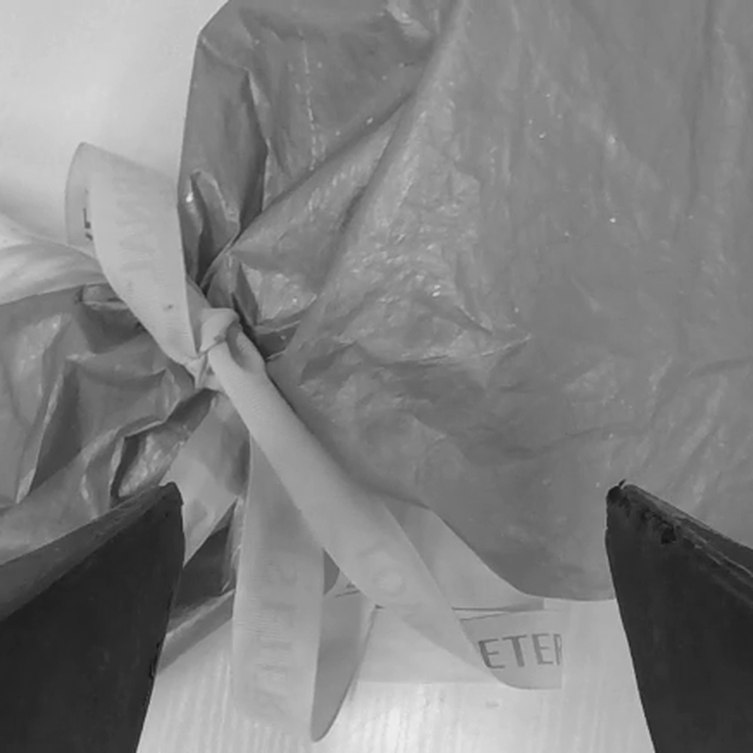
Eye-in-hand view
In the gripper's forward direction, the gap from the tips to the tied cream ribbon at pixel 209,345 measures 6 cm.
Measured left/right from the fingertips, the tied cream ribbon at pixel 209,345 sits 5 cm to the left.
